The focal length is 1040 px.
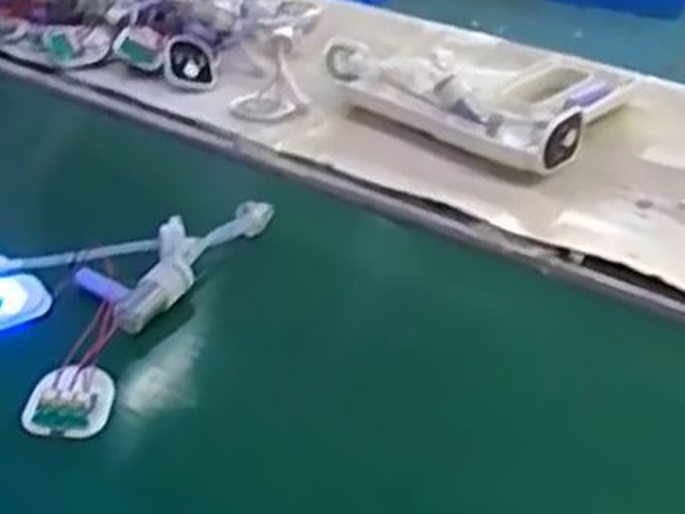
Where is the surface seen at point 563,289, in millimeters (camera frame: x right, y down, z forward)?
(150, 22, 745)

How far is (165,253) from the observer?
729 mm

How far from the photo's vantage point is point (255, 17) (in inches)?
41.75

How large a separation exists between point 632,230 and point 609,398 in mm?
147

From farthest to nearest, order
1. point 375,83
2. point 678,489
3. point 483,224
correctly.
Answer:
point 375,83
point 483,224
point 678,489

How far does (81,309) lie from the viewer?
0.706 m

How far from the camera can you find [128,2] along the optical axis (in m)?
1.049

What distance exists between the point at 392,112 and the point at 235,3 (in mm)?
255

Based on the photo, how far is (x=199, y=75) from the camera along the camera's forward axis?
0.976m

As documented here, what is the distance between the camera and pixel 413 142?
36.44 inches

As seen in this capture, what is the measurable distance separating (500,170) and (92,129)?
65.6 centimetres

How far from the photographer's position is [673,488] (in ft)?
2.372

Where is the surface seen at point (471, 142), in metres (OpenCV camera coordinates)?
(0.105, -0.096, 0.881)

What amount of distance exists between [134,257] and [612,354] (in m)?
0.331

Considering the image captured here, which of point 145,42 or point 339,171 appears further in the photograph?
point 145,42

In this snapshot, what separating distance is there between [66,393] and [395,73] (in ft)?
1.642

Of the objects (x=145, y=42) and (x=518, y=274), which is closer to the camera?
(x=518, y=274)

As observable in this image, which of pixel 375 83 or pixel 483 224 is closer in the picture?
pixel 483 224

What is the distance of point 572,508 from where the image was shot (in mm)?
734

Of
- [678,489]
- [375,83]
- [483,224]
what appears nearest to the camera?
[678,489]

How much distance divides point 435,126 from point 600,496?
32.7 cm

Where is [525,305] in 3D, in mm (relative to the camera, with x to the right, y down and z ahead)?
(125, 33, 746)

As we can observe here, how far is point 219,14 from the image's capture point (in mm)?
1024
